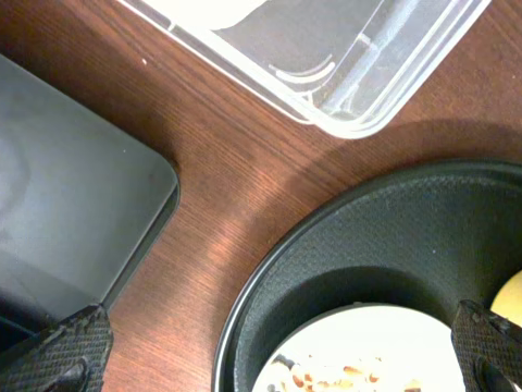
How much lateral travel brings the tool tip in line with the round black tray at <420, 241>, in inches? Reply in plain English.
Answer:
To be in line with the round black tray, the fingertips should slide 4.1 inches right.
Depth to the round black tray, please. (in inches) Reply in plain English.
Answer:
The depth of the round black tray is 10.7 inches.
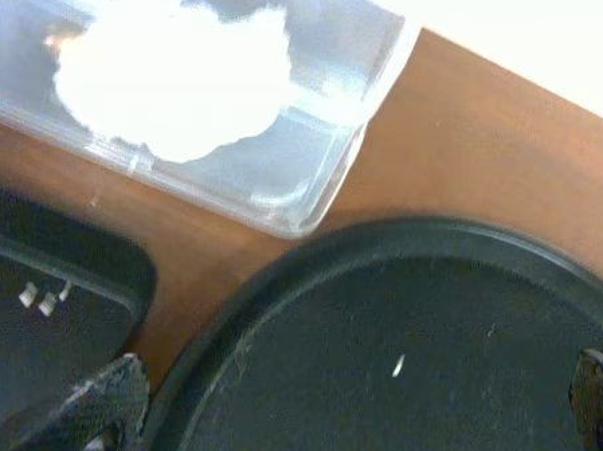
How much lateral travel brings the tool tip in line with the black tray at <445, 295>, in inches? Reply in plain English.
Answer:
To be in line with the black tray at <445, 295>, the fingertips should slide 2.1 inches right.
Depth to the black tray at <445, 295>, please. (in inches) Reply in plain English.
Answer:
The depth of the black tray at <445, 295> is 11.0 inches.
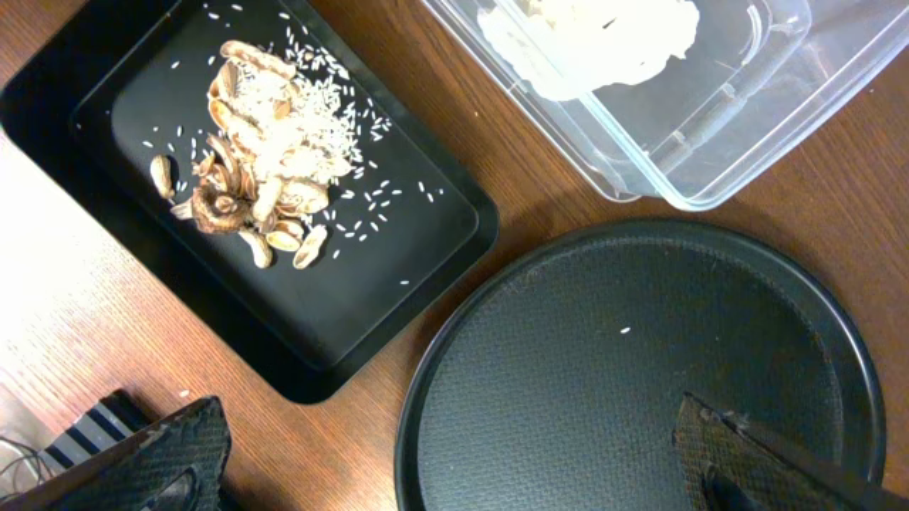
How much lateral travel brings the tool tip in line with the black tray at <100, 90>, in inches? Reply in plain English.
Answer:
To be in line with the black tray at <100, 90>, the fingertips should slide 9.6 inches left.
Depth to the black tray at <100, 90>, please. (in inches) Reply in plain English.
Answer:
The depth of the black tray at <100, 90> is 12.3 inches.
